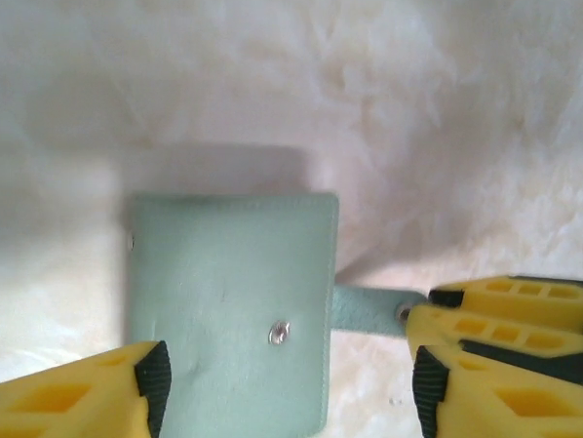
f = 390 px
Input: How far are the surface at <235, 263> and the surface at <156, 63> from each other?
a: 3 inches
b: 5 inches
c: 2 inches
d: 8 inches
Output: a
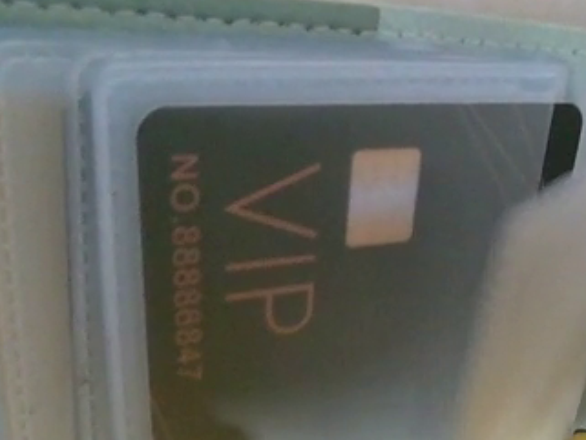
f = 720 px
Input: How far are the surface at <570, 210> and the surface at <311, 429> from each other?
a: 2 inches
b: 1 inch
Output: a
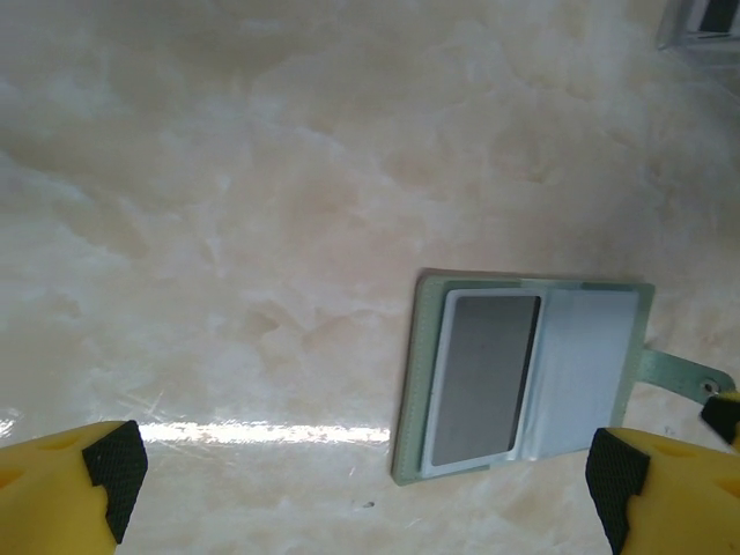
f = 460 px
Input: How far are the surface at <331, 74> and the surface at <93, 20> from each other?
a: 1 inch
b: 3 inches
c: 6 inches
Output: b
